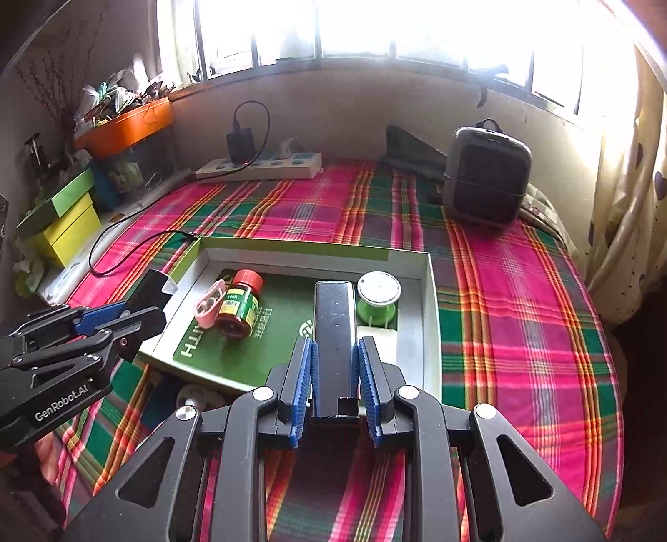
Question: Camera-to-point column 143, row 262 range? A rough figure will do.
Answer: ~29 cm

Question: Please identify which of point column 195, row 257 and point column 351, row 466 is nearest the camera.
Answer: point column 351, row 466

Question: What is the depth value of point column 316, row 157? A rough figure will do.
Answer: ~44 cm

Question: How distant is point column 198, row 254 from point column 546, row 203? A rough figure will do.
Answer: ~57 cm

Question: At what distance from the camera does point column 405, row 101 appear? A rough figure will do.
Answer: ~38 cm

